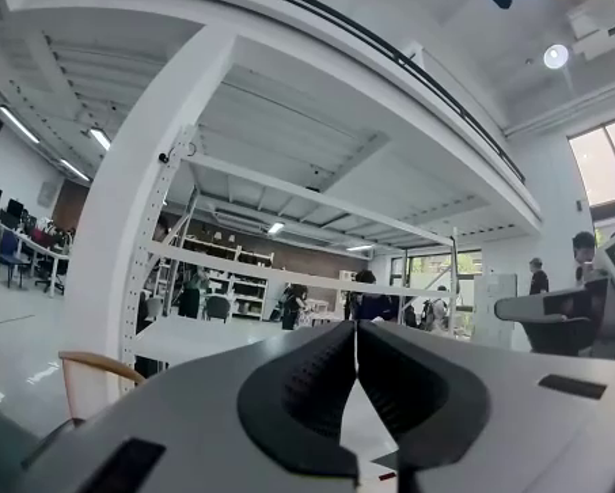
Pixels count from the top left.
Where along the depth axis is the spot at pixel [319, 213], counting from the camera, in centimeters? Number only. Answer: 135.7
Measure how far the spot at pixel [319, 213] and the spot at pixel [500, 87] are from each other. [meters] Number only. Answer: 4.937
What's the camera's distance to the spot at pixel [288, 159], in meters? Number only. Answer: 2.586
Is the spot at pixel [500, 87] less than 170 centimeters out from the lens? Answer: No
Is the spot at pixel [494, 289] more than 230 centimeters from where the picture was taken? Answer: Yes
